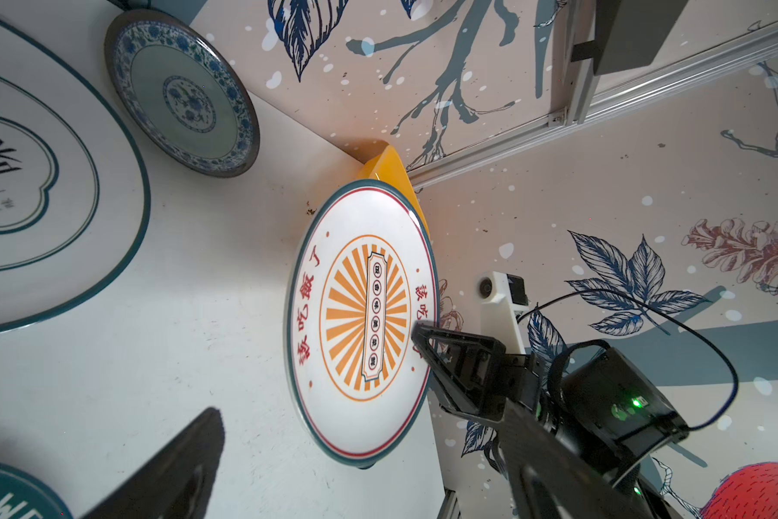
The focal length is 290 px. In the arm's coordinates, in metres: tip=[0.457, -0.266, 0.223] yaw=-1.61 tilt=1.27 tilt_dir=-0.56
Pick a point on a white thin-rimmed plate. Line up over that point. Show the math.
White thin-rimmed plate: pixel (364, 282)
Spot straight below the gripper: (84, 427)
Gap right in the image ≈ 0.080 m
Gap up in the image ≈ 0.085 m
Image right, in the arm's axes = (cos(yaw), sin(yaw)) = (cos(-1.61), sin(-1.61)) = (-0.039, -0.999)
Image up, in the arm's axes = (-sin(yaw), cos(yaw)) = (0.999, -0.039)
Move = gap right × image right + gap up × image up = 0.080 × (-0.039, -0.999) + 0.085 × (0.999, -0.039) = (0.082, -0.083) m
New position = tip + move = (0.457, -0.266) + (0.082, -0.083) = (0.539, -0.349) m
Distance to move = √(0.082² + (-0.083)²) = 0.117 m
Lined up before moving (within 0.02 m)? 0.117 ≥ 0.02, so no
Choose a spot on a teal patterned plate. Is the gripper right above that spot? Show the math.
Teal patterned plate: pixel (185, 98)
Spot straight below the gripper: (84, 427)
Gap right in the image ≈ -0.022 m (measured in the arm's xy plane; from this camera angle, the point appears right of the landing spot)
Gap up in the image ≈ 0.271 m
Image right, in the arm's axes = (cos(yaw), sin(yaw)) = (cos(-1.61), sin(-1.61)) = (-0.039, -0.999)
Image up, in the arm's axes = (-sin(yaw), cos(yaw)) = (0.999, -0.039)
Move = gap right × image right + gap up × image up = -0.022 × (-0.039, -0.999) + 0.271 × (0.999, -0.039) = (0.272, 0.011) m
New position = tip + move = (0.457, -0.266) + (0.272, 0.011) = (0.729, -0.255) m
Distance to move = √(0.272² + 0.011²) = 0.272 m
Lined up (within 0.02 m)? 0.272 ≥ 0.02, so no
